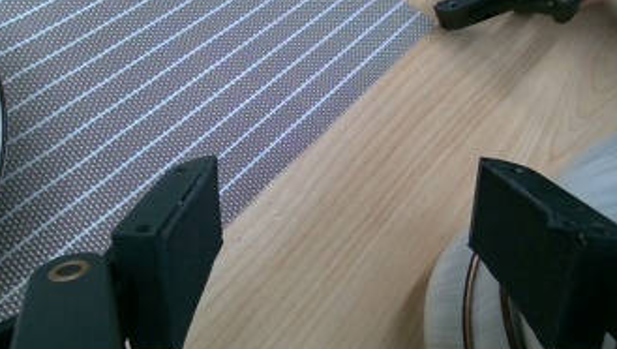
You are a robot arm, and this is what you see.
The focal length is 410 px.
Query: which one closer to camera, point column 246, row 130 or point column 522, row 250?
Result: point column 522, row 250
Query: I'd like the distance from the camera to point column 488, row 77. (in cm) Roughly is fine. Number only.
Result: 25
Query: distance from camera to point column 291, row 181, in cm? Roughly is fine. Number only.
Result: 20
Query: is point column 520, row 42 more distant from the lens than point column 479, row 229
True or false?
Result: true
